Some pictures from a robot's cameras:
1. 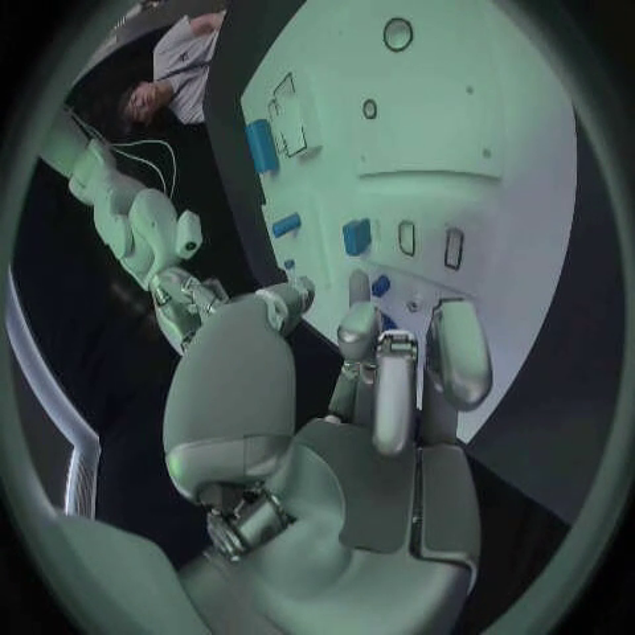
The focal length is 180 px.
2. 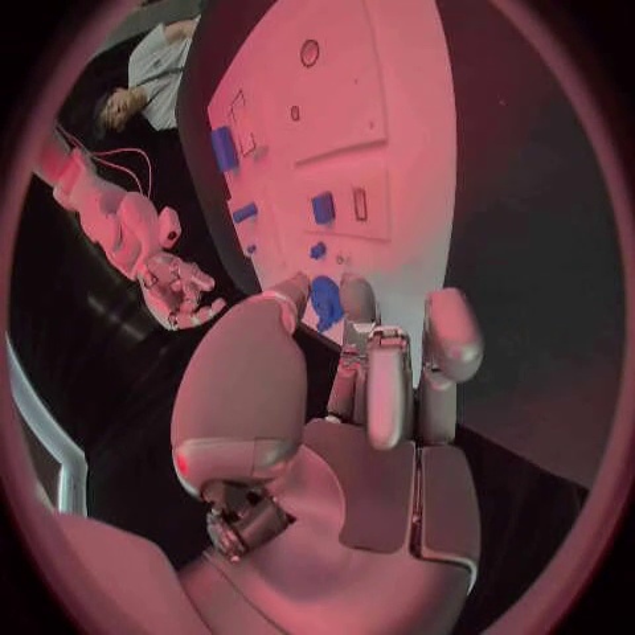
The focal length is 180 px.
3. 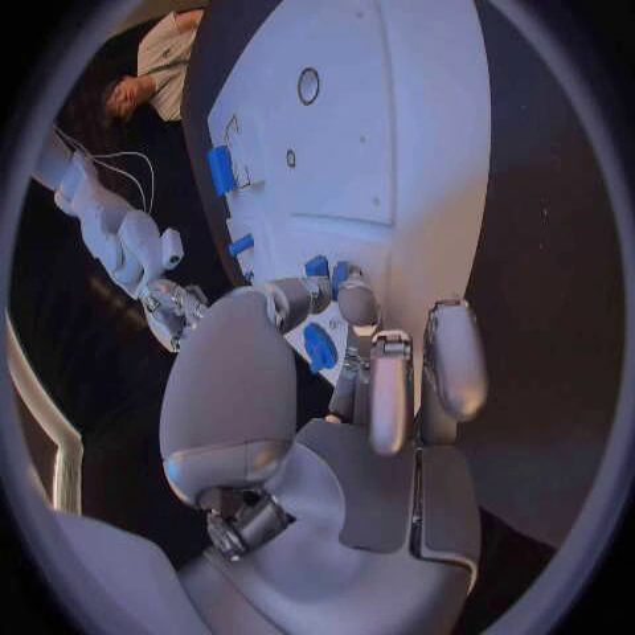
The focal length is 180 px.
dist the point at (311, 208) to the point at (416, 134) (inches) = 4
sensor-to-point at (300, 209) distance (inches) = 6
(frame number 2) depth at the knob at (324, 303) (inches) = 9
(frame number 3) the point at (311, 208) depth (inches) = 6
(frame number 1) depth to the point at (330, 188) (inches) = 6
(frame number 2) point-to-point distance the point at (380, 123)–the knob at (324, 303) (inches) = 7
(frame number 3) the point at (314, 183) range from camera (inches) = 5
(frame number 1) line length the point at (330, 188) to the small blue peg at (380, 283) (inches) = 4
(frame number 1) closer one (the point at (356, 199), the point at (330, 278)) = point at (356, 199)
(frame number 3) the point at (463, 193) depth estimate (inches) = 3
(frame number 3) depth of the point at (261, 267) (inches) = 11
